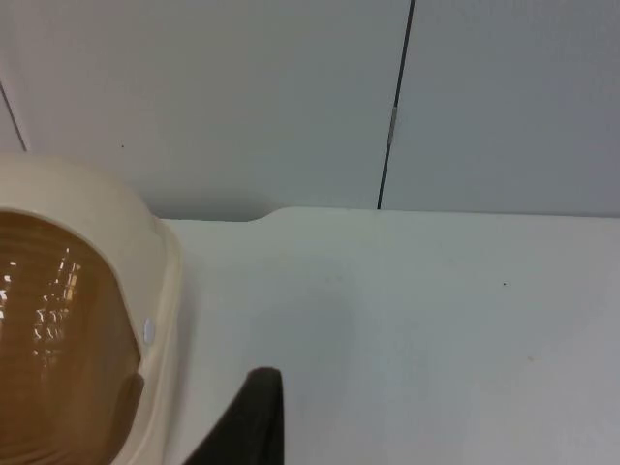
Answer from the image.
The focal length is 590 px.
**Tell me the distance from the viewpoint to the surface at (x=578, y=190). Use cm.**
It's roughly 69 cm from the lens.

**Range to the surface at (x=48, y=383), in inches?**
Approximately 13 in.

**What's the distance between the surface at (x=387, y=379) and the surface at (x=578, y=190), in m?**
0.33 m

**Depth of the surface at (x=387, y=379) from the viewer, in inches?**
Roughly 22 in.

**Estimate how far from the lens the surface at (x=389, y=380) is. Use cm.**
Close to 55 cm.

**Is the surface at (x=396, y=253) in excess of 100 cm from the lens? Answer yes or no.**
no

